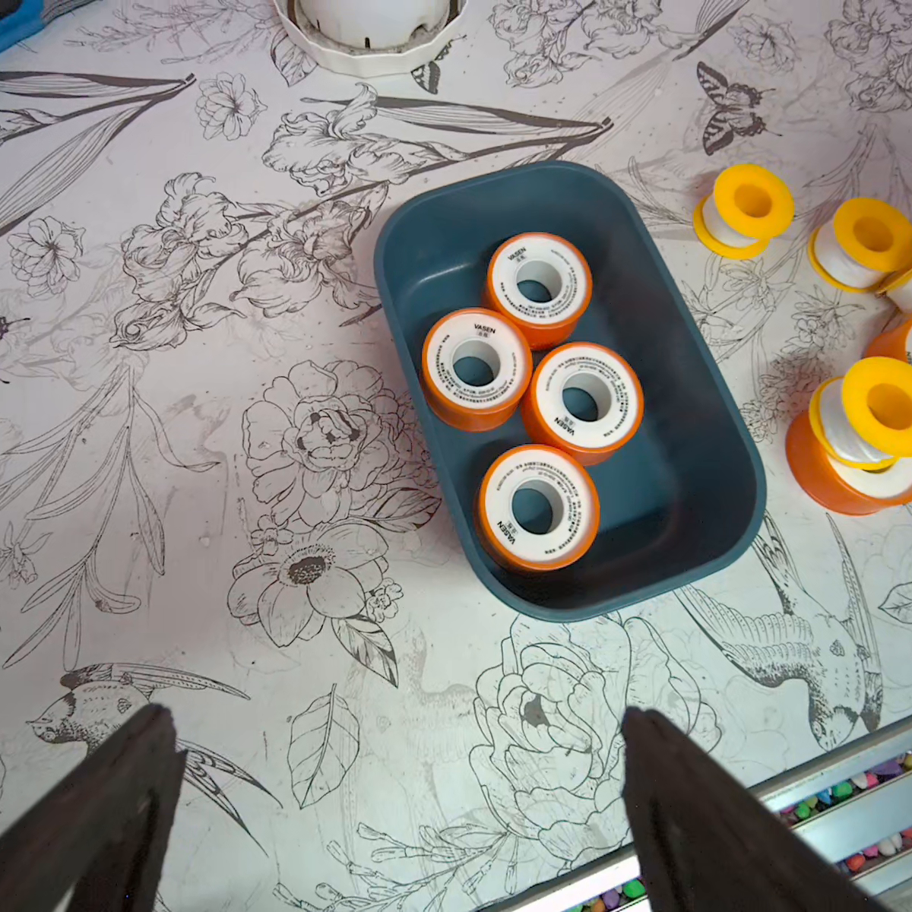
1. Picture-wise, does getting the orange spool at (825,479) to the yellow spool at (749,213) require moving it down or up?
up
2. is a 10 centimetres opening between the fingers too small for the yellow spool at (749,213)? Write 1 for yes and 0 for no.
0
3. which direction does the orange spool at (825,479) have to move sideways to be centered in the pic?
left
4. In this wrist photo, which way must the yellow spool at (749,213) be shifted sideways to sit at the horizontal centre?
left
